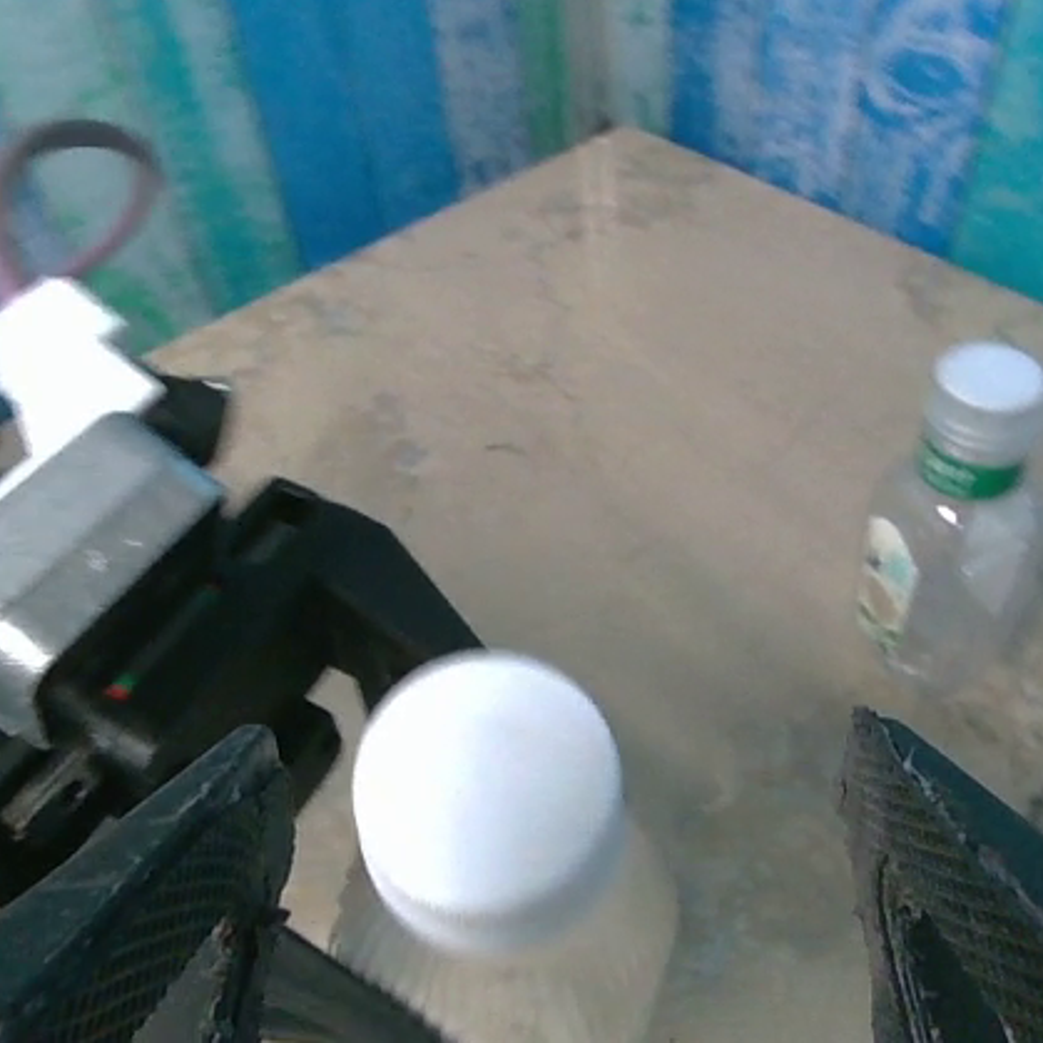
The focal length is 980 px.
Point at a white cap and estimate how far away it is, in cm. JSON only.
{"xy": [486, 780], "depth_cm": 13.8}
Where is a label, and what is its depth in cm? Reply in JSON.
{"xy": [889, 571], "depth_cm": 40.4}
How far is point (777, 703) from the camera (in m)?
0.44
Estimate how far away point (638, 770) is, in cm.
42.4
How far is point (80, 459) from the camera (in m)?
0.15
